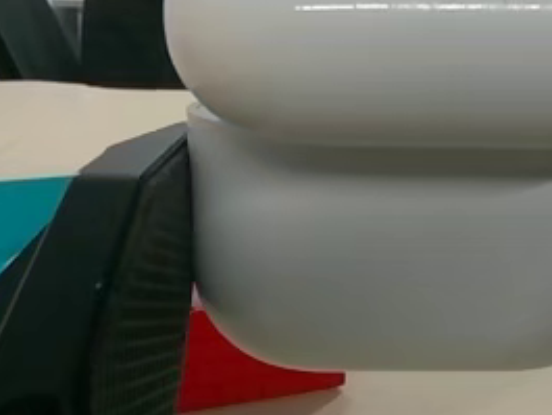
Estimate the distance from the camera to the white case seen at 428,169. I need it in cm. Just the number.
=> 8.5
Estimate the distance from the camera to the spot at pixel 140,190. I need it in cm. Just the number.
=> 8.1
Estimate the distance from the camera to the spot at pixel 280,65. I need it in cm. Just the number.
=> 7.7
